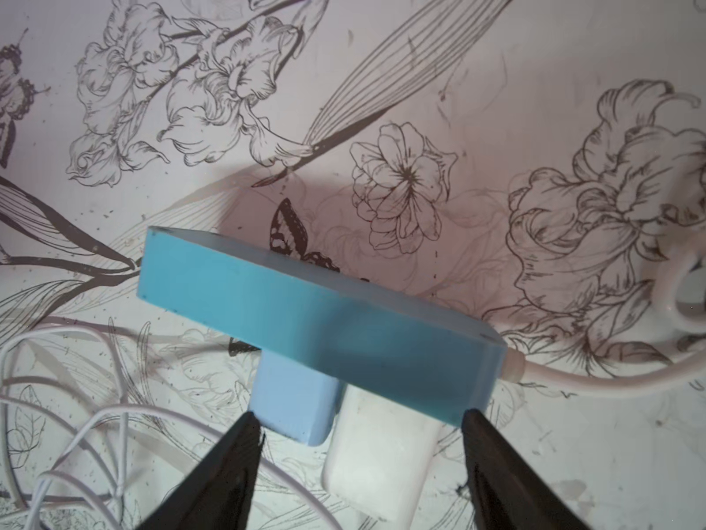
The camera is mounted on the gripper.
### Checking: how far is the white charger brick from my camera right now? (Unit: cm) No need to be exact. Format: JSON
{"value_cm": 14}

